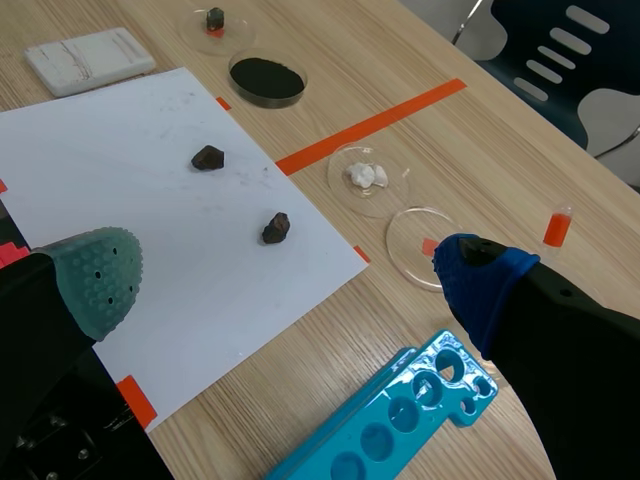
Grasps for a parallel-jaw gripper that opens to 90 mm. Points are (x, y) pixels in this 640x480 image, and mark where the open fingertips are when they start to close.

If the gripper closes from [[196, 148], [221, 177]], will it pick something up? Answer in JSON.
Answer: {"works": true}

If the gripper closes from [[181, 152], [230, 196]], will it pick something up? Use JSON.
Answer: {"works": false, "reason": "slips"}

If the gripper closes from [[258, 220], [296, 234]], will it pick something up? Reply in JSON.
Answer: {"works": true}

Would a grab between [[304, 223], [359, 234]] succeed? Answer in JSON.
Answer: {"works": false, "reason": "misses"}

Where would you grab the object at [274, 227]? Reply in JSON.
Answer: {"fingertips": [[252, 226], [298, 238]]}

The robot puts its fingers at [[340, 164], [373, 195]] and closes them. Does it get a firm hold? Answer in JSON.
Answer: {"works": true}

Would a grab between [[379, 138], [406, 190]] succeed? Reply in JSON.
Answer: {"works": false, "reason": "misses"}

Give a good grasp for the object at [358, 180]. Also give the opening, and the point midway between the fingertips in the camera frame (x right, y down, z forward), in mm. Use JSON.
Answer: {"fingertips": [[357, 160], [375, 197]], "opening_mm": 48, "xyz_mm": [41, -61, 402]}

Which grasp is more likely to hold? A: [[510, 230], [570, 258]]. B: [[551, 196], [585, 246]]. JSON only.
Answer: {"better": "A", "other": "misses"}

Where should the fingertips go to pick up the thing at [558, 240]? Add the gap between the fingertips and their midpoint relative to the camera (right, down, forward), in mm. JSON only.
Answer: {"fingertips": [[523, 216], [556, 272]], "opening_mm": 47, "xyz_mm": [153, 4, 279]}

